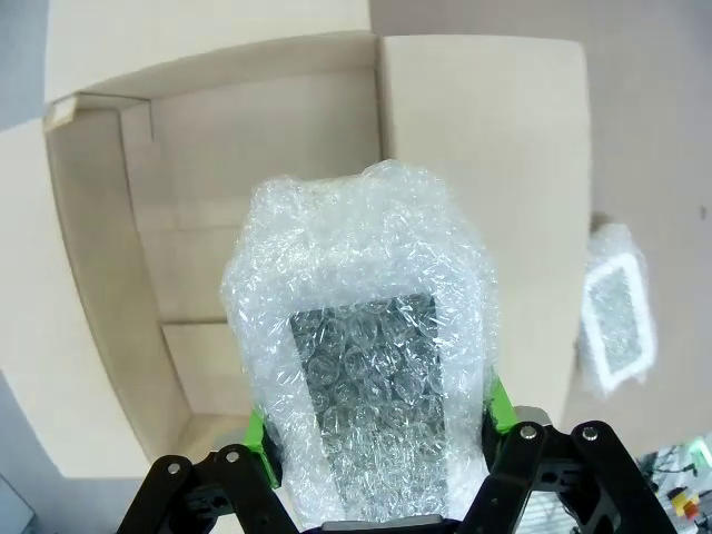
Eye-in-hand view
Comparing pixel (150, 171) with pixel (545, 264), the nearer to the camera is pixel (545, 264).
The Euclidean distance from pixel (239, 92) to pixel (521, 157) measures 23.5 centimetres.
From where the picture was taken, pixel (649, 349) is about 38.0 centimetres away.
From the camera's viewpoint, the closer of pixel (239, 92) and pixel (199, 423) is pixel (239, 92).
